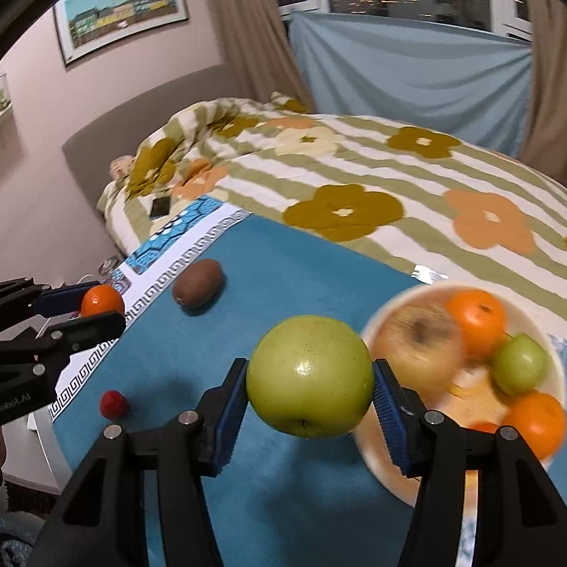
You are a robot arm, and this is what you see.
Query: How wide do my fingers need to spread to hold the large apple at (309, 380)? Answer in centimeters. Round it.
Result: 5 centimetres
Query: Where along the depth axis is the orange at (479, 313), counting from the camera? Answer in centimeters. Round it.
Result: 18 centimetres
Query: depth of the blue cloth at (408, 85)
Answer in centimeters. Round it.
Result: 97 centimetres
